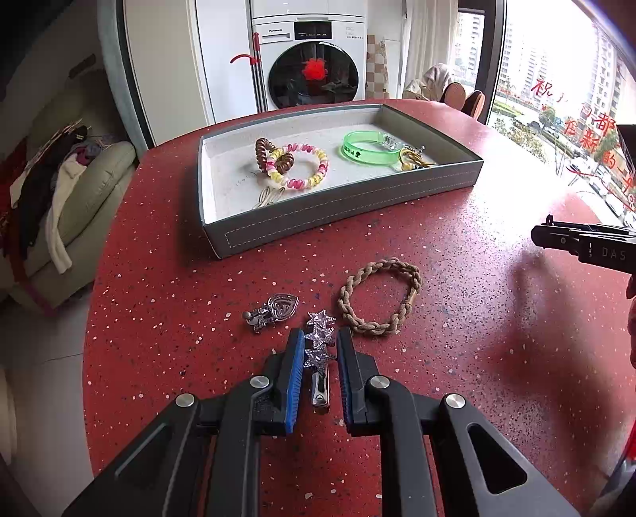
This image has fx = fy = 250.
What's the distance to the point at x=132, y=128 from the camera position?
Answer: 67 cm
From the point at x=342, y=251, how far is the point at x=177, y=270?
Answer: 13 cm
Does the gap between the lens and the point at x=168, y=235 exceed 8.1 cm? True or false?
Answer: True
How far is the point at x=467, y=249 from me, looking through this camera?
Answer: 18 cm
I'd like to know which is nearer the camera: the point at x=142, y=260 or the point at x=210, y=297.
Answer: The point at x=210, y=297
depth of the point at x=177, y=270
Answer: 18 cm
